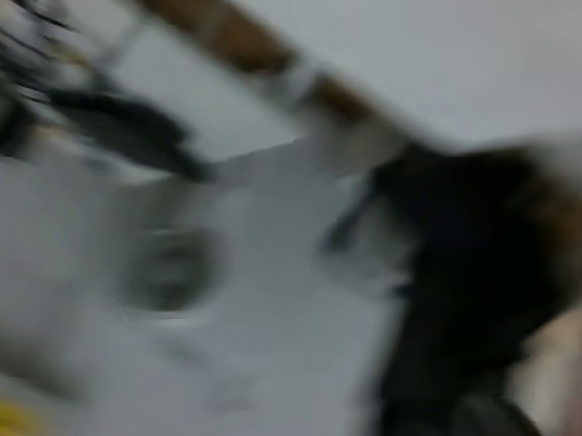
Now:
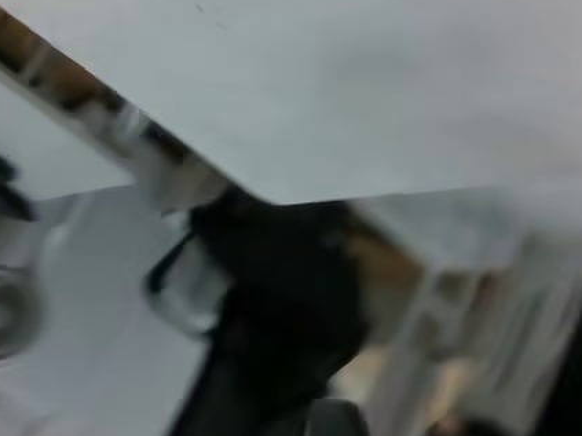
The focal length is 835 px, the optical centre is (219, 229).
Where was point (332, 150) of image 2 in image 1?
[523, 78]
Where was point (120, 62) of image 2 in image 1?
[287, 6]
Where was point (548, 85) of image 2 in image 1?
out of view
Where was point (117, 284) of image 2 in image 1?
[298, 241]
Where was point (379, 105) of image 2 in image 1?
[576, 20]
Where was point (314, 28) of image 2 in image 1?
out of view
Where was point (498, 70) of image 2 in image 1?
out of view
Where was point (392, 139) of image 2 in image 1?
out of view
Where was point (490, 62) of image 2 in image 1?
out of view
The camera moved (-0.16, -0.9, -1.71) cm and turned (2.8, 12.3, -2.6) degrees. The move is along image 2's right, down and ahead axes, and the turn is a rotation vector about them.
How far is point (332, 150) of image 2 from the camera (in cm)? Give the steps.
Match in image 1: (523, 78)
Lens distortion: small
Corrected for the turn = (523, 78) rotated by (-2.8, -12.3, 2.6) degrees = (336, 136)
Parallax in y = 136 − 150 = -14 px
Pixels from centre = 136 − 229 = -93 px
Depth = (focal length × move down − pixels from centre × move ahead) / parallax = (835 × (-0.9) − (-93) × (-1.71)) / (-14) = (-751.5 − 159.03) / (-14) = -910.53 / (-14) = 65.0 cm
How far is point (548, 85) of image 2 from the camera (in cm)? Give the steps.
Match in image 1: out of view, so can't triangulate
Estimated depth ≈ 46.3 cm
